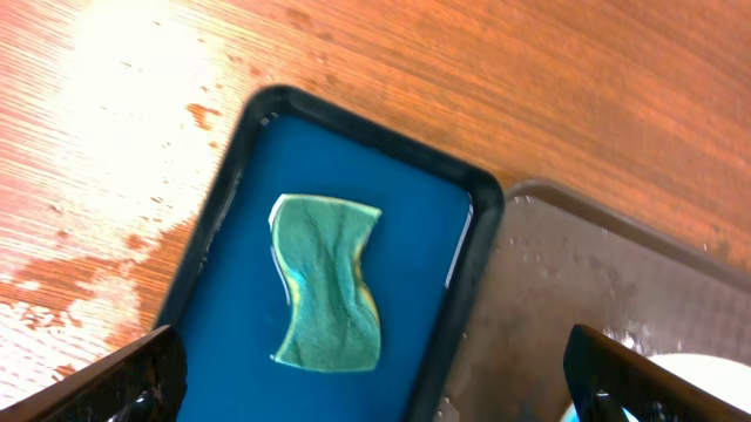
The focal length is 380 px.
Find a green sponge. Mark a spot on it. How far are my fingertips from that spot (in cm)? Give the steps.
Where the fingertips would meet: pixel (371, 346), depth ≈ 9.5 cm
Green sponge: pixel (322, 226), depth ≈ 24.9 cm
Forward = object depth - fingertip depth = 24.9 - 9.5 = 15.4 cm
Right of the fingertips ≈ -3.4 cm
Down from the fingertips ≈ -2.4 cm
Total distance = √(forward² + right² + down²) = √(15.4² + (-3.4)² + (-2.4)²) = 16.0 cm
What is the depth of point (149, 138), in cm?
26.2
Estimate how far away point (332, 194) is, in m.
0.28
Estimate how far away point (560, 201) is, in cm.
31.2
